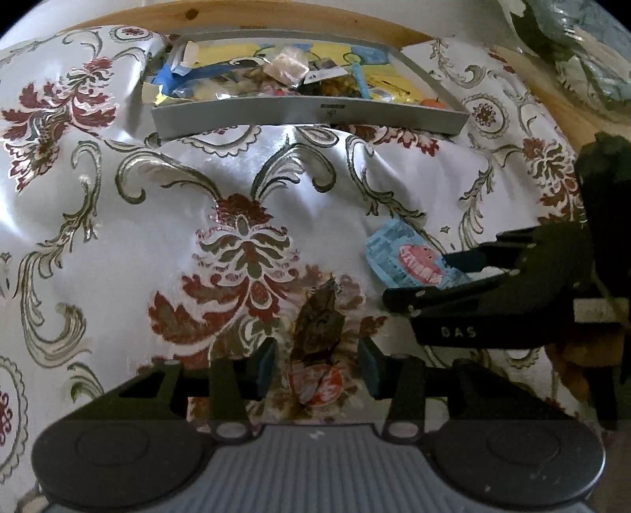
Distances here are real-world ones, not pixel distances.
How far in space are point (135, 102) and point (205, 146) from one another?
159 millimetres

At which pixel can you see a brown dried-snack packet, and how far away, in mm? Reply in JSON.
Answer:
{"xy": [317, 326], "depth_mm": 161}

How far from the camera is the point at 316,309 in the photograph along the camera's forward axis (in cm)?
16.8

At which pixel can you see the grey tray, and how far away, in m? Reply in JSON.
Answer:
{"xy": [307, 112], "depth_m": 0.247}

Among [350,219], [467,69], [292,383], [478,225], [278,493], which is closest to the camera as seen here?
[278,493]

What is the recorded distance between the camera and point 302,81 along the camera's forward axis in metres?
0.24

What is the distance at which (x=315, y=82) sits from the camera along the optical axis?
264 millimetres

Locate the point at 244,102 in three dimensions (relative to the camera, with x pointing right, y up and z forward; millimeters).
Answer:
(-65, 152, 222)

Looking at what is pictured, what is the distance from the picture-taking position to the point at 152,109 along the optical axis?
0.640ft

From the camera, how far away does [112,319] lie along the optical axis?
14.8cm

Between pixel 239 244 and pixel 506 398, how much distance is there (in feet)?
0.63

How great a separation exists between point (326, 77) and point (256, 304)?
0.22 metres

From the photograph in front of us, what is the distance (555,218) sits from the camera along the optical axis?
248 millimetres

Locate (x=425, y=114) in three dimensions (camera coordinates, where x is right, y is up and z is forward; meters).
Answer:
(0.120, 0.178, 0.276)

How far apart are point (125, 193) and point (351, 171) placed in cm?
16.9

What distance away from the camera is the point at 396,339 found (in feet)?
0.62

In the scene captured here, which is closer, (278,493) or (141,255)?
(278,493)

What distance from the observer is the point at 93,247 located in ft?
0.53

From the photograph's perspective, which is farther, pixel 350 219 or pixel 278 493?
pixel 350 219
